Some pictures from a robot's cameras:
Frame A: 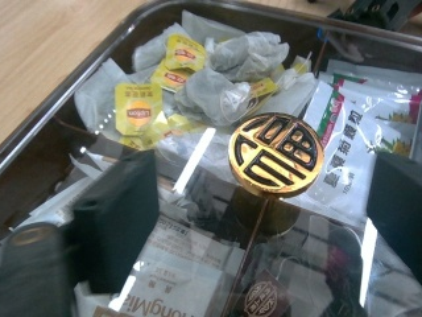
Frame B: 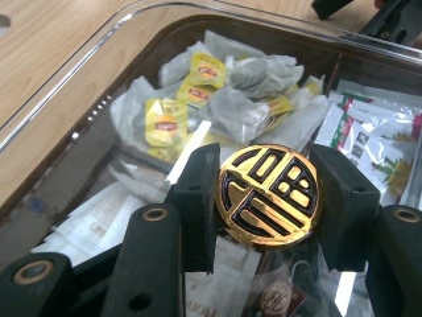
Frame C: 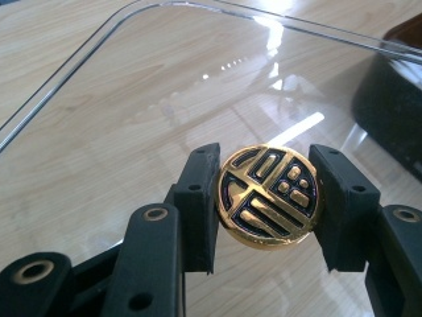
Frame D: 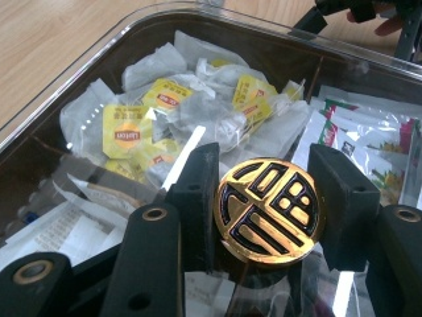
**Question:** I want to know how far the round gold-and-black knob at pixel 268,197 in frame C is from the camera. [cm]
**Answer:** 9.2cm

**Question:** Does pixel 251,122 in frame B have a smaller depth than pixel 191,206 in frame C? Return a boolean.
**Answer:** False

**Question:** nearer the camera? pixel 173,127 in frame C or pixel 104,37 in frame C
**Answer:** Pixel 173,127 in frame C

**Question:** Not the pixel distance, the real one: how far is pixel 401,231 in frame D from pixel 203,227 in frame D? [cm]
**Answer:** 4.7cm

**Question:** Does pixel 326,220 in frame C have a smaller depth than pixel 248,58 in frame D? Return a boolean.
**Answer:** True

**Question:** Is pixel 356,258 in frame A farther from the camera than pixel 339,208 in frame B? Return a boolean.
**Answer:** True

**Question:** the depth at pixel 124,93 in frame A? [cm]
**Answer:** 17.9cm

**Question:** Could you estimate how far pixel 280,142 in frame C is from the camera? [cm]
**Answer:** 23.3cm

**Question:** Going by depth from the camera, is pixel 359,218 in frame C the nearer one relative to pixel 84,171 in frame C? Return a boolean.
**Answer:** True

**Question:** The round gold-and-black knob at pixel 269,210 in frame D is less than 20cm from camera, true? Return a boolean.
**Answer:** True

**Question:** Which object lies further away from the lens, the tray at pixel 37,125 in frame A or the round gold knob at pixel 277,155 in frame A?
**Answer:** The tray

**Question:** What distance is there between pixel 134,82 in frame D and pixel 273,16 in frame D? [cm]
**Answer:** 19.7cm

